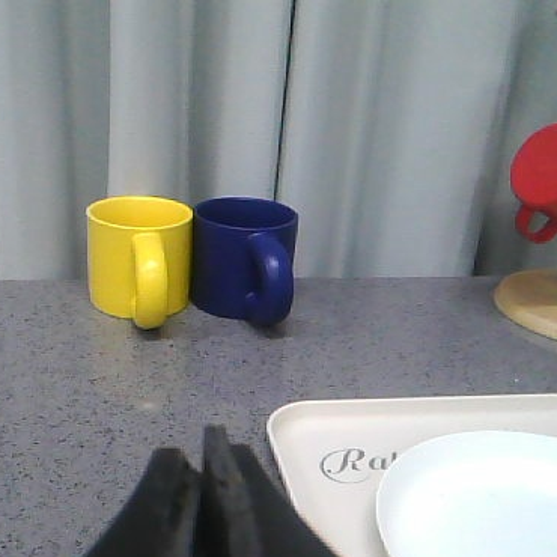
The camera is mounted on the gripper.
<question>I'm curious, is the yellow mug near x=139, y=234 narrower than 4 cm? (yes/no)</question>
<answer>no</answer>
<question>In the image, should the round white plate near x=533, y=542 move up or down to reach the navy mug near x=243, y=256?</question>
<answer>up</answer>
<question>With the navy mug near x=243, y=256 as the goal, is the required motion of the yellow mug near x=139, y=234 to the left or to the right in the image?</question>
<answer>right</answer>
